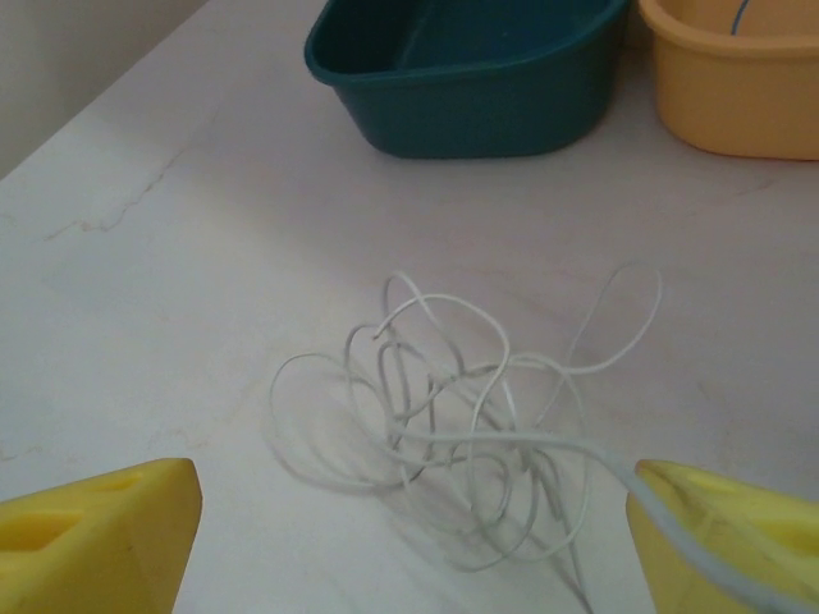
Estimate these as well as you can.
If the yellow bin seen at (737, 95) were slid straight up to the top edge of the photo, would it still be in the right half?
yes
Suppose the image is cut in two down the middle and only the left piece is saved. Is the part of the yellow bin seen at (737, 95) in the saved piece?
no
